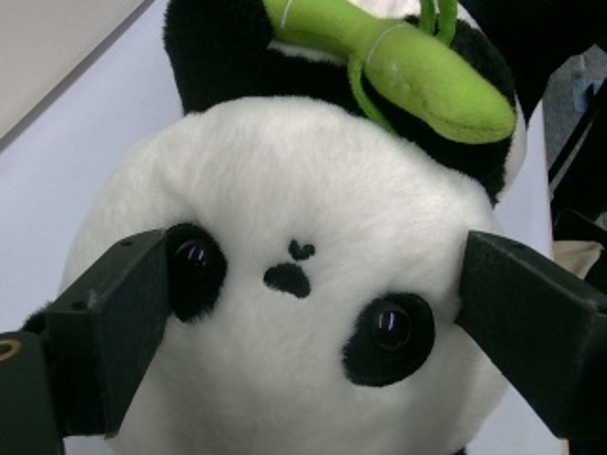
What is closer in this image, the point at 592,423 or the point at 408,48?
the point at 592,423

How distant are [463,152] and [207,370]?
70 millimetres

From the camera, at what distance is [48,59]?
226 mm

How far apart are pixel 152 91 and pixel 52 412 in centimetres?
24.3

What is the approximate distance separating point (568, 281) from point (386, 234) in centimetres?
3.1

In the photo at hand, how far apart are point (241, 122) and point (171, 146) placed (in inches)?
0.72

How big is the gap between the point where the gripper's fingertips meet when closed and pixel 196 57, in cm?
7.2

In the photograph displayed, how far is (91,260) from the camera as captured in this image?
91 mm

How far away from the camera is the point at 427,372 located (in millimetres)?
85

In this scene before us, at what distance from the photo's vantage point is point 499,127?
0.309 ft

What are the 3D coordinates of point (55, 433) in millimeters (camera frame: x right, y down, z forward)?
(-28, 23, 44)

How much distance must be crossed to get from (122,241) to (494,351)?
76mm

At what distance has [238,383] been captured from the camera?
0.073 meters

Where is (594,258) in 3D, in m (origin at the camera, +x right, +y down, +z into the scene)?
(0.238, 0.026, 0.350)

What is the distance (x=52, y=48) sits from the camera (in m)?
0.225

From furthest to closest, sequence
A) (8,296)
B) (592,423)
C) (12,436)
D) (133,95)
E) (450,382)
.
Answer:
(133,95) → (8,296) → (450,382) → (592,423) → (12,436)

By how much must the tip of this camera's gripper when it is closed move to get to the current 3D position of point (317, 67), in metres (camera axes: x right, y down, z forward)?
(0.001, -0.055, 0.012)

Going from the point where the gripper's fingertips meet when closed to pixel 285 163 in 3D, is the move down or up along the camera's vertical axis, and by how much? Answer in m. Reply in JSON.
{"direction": "up", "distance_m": 0.018}

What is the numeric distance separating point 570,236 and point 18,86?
51.4cm

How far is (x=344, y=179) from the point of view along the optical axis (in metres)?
0.076

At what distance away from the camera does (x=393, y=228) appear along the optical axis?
0.078 meters

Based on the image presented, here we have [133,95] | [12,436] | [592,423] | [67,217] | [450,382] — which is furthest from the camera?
[133,95]

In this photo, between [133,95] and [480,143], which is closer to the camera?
[480,143]

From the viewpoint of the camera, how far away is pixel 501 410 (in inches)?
6.94

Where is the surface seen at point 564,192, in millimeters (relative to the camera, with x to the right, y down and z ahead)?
(297, -40, 486)

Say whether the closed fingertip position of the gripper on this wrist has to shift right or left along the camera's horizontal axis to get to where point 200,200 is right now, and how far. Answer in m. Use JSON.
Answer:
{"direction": "left", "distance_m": 0.024}

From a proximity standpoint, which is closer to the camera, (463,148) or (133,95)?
(463,148)
